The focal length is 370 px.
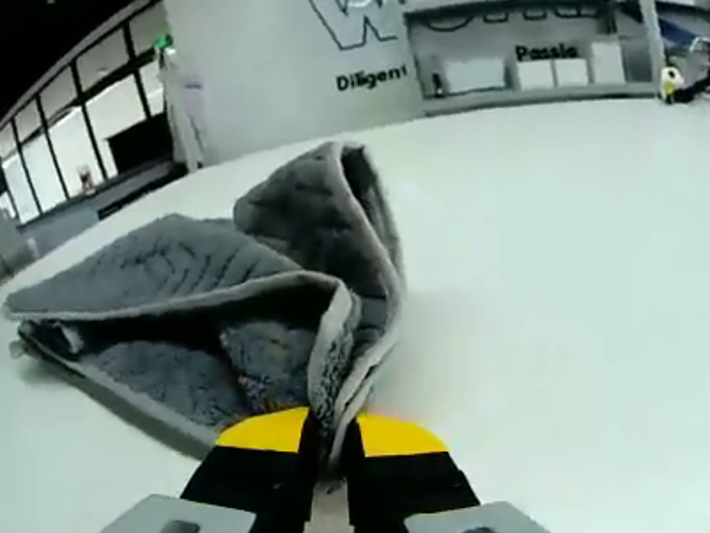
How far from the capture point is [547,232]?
0.801 feet

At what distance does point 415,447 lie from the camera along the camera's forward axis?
91 mm

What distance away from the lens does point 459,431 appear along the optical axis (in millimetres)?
128

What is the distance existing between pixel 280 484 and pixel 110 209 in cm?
249.6

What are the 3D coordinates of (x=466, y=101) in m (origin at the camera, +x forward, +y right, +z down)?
(1.935, 0.657, -0.928)

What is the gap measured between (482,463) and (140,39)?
430.1cm

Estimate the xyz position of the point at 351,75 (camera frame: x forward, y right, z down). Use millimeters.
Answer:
(2398, -5, -1343)

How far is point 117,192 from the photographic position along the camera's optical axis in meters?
2.042

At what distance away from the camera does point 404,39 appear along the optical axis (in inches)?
66.76

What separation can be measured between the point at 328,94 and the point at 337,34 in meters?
0.456

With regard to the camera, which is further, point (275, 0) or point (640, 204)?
point (275, 0)

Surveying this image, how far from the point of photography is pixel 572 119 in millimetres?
592

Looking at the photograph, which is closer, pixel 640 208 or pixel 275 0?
pixel 640 208

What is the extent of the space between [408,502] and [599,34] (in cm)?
300.4

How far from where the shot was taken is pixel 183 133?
2301 mm

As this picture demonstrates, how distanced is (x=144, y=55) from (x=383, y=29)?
2.566 m

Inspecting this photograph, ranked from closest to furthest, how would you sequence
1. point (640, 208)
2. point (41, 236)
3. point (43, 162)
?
point (640, 208) < point (41, 236) < point (43, 162)

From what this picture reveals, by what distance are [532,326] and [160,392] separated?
189 millimetres

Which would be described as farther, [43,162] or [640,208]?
[43,162]

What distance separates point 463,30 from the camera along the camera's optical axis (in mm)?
2100

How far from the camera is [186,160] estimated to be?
237.8cm

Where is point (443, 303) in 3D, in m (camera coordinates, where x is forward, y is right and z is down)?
(0.204, 0.049, 0.021)

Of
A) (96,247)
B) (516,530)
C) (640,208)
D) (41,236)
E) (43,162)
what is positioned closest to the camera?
(516,530)
